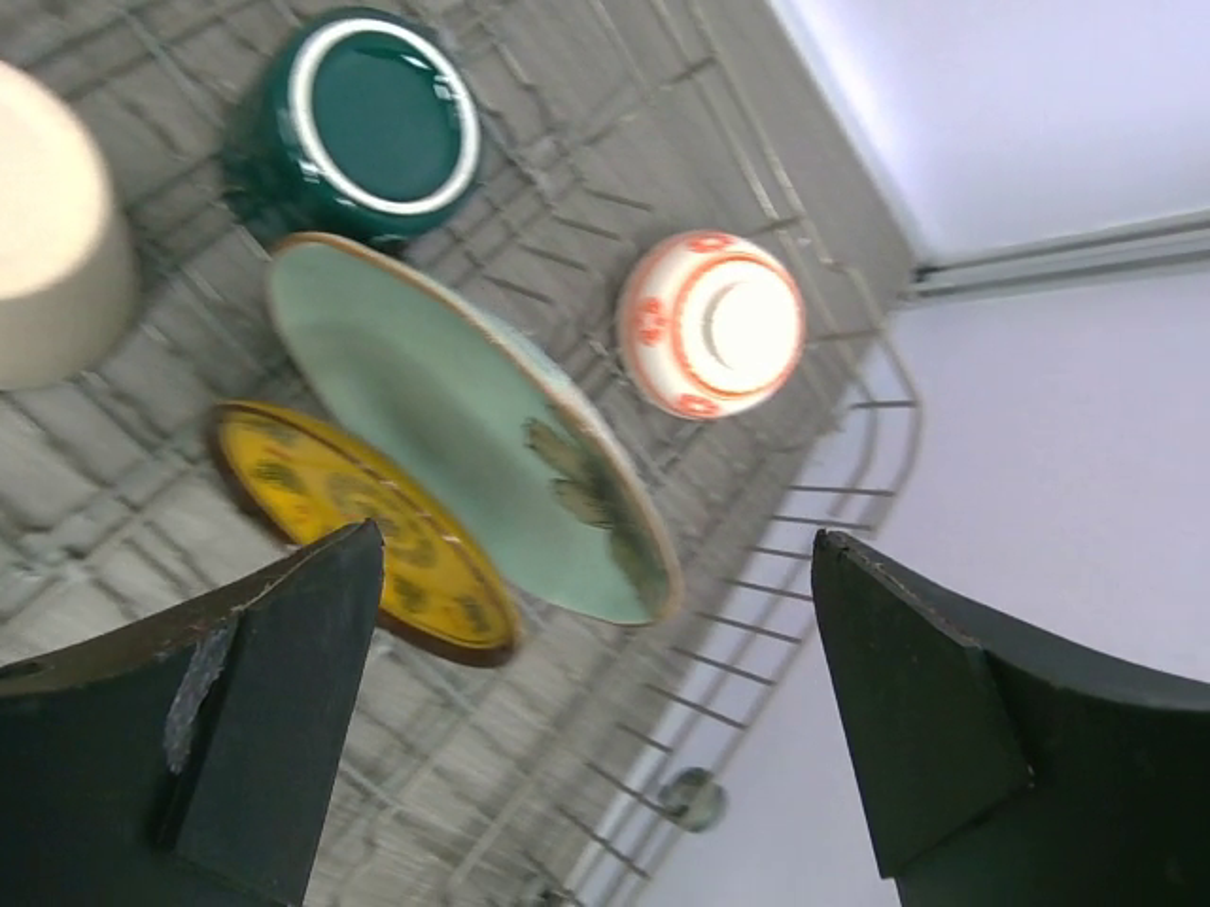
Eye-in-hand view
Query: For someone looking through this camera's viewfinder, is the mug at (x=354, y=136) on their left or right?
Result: left
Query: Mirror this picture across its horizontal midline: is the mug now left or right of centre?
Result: left
